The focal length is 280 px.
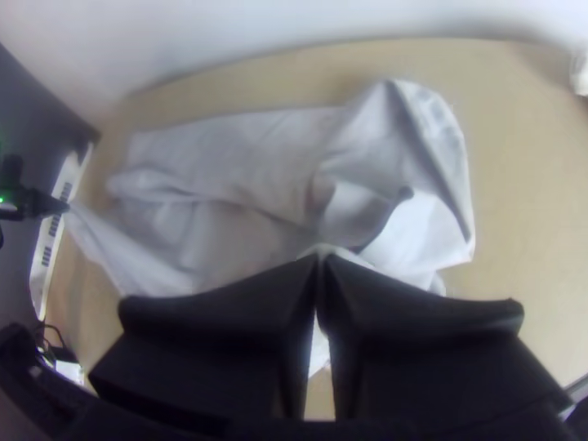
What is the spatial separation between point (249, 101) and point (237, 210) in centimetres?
18.5

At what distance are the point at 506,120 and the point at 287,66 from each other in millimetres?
326

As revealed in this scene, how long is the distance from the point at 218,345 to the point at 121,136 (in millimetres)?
710

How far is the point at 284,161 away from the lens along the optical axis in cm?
30.1

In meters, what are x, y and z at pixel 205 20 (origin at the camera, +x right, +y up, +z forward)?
(-0.212, 0.431, 0.484)

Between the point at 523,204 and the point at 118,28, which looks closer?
the point at 523,204

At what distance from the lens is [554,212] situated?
175mm

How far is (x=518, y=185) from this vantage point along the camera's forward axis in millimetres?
199

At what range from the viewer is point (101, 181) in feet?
1.771

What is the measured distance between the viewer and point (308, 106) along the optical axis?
0.340 metres

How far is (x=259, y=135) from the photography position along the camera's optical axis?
0.340 metres

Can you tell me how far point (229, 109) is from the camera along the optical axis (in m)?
0.409

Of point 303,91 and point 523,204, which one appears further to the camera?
point 303,91

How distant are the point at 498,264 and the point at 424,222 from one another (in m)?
0.092

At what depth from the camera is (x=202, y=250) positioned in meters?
0.317

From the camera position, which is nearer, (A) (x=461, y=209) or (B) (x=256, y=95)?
(A) (x=461, y=209)

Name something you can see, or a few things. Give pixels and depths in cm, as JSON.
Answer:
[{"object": "t-shirt", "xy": [257, 155], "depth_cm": 32.5}]

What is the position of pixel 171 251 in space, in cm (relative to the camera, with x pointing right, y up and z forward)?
(-16.0, -4.4, 34.2)
